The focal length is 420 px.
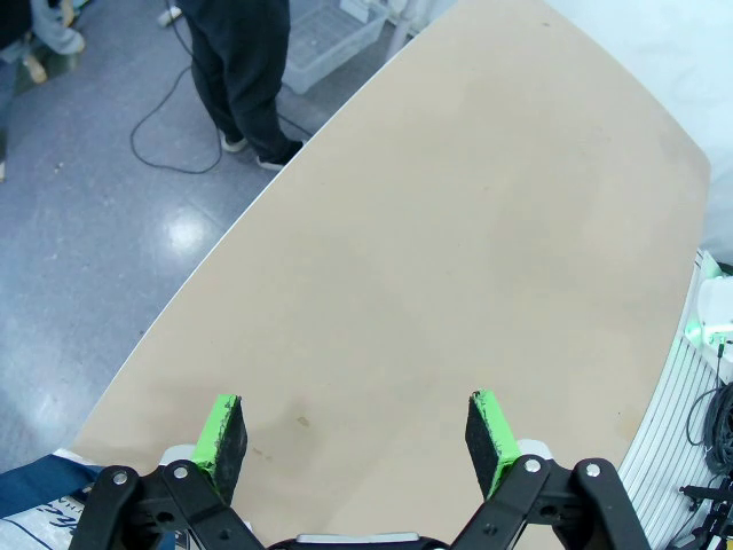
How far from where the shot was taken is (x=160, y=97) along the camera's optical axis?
135.3 cm

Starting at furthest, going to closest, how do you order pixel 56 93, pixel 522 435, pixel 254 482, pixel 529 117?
pixel 56 93, pixel 529 117, pixel 522 435, pixel 254 482

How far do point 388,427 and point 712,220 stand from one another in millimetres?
1676

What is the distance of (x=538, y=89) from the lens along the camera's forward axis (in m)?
0.550

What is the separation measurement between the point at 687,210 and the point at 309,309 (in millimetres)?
672

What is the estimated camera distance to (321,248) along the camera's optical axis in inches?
17.40

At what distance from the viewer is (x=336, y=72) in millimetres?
1498

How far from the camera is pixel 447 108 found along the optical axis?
50.8cm

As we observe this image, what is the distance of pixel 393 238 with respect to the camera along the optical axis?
0.459 meters

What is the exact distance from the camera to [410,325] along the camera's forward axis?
444 millimetres

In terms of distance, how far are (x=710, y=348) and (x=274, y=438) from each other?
2.738ft

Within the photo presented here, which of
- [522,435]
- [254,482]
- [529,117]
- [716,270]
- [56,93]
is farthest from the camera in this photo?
[56,93]

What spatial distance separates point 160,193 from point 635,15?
5.633ft

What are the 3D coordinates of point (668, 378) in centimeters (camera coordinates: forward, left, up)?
(60.3, -55.4, -18.1)

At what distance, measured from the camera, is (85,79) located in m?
1.311

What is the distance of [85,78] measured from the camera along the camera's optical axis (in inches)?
51.66

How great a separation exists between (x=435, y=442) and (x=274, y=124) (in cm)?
100.3

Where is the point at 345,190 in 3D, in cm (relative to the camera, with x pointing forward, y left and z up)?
(46.0, 2.3, 10.1)

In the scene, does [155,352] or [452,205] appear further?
[452,205]

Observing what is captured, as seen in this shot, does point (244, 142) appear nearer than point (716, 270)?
No

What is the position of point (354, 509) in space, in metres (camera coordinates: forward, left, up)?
(0.395, 0.012, -0.243)

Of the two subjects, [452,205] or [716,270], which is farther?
[716,270]

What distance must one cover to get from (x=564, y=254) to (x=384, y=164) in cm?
25.9
